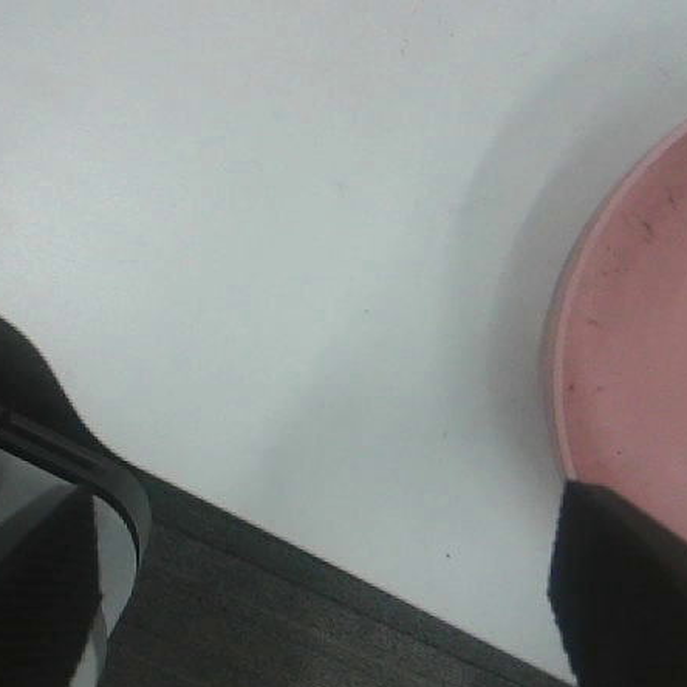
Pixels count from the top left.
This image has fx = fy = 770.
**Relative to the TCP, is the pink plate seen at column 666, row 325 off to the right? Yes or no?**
yes

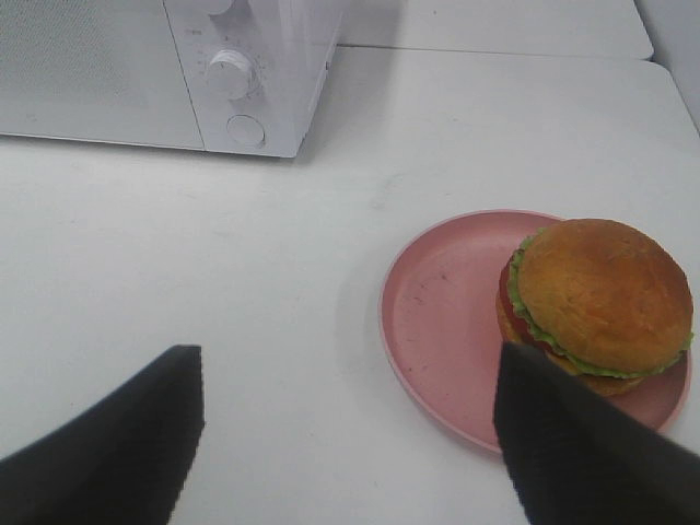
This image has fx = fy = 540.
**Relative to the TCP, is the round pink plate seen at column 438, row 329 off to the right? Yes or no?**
yes

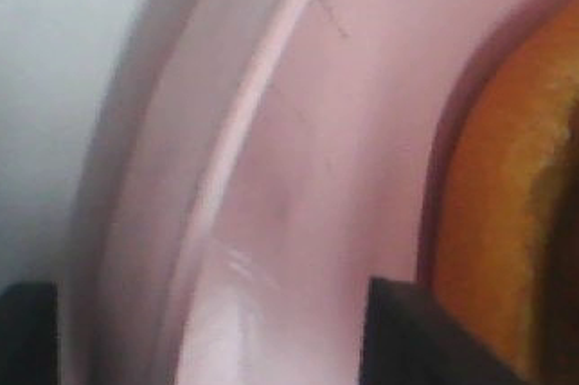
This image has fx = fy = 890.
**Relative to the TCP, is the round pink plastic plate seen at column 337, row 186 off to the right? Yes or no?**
yes

